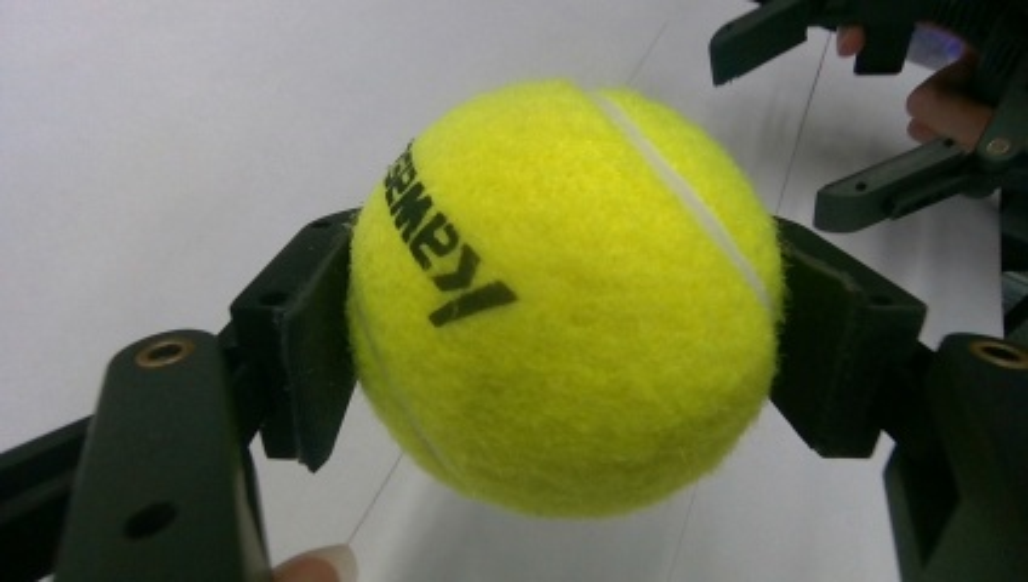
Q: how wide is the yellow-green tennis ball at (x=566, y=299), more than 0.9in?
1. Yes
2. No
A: 1
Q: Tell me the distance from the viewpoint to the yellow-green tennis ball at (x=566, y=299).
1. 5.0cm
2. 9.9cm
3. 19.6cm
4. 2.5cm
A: 1
